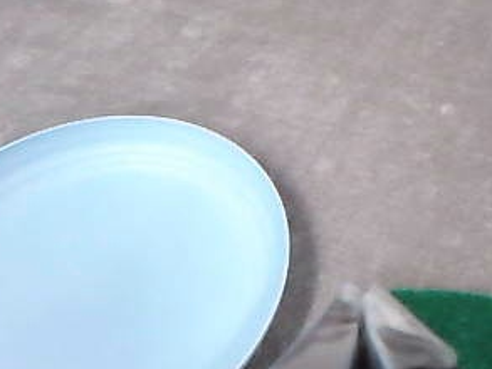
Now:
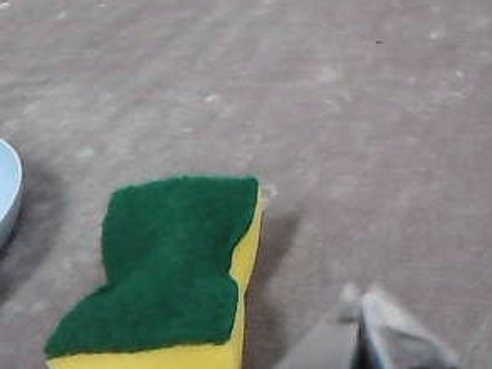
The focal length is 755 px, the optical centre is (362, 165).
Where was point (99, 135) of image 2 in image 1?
[334, 141]
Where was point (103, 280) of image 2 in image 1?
hidden
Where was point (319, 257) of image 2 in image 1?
out of view
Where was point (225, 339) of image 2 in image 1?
out of view
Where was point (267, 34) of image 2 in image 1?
out of view
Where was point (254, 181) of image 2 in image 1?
out of view
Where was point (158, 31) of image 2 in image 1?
out of view
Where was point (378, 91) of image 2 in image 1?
out of view
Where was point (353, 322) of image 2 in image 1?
on the gripper
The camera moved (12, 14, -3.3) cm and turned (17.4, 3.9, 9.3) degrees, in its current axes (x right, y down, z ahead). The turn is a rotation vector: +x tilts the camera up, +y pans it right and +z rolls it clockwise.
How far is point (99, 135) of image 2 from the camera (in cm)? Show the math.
Match in image 1: (334, 141)
Lens distortion: small
Corrected for the turn = (334, 141) rotated by (-17.4, -3.9, -9.3) degrees = (296, 385)
Shift in y = 385 − 135 = 250 px
Pixels from centre = 385 − 165 = 220 px
Depth = (focal length × move down − pixels from centre × move ahead) ÷ shift = (755 × 14 − 220 × (-3.3)) ÷ 250 = (10570 − (-726)) ÷ 250 = 11296 ÷ 250 = 45.2 cm
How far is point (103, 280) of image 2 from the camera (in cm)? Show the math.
Match in image 1: hidden, so can't triangulate
Depth by eye ≈ 34.0 cm
